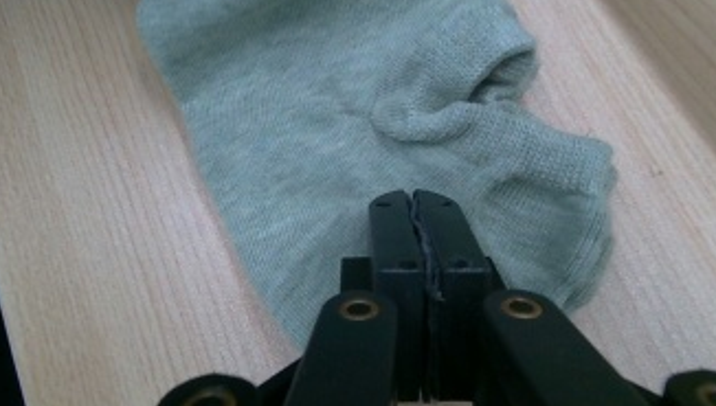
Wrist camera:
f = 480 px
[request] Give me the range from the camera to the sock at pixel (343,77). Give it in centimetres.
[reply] 11.1
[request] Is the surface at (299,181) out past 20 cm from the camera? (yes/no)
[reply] no
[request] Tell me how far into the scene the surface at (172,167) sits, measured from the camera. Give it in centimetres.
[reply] 12.4
